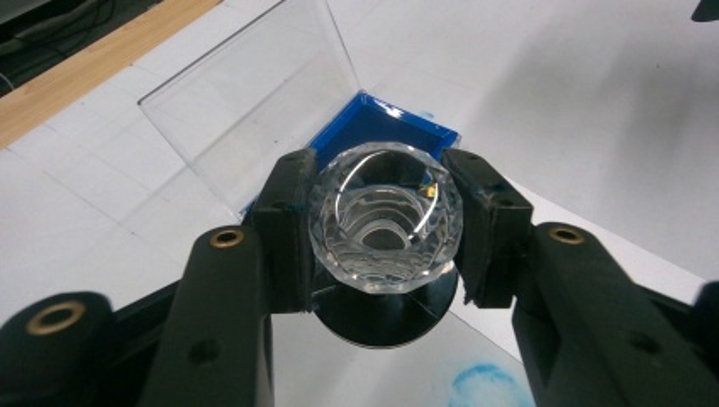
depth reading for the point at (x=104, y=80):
36.0 centimetres
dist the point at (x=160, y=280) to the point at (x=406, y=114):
19.7 centimetres
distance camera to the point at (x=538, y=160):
26.3 centimetres
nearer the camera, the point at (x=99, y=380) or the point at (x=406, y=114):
the point at (x=99, y=380)
